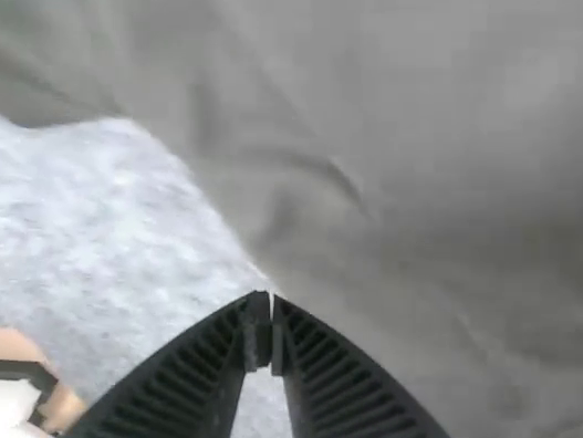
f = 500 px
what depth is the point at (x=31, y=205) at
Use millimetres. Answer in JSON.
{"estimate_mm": 179}
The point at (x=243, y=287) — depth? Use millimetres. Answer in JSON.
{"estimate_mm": 187}
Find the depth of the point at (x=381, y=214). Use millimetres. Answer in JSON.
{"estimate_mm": 167}
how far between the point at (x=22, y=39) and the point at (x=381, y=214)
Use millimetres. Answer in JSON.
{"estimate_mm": 123}
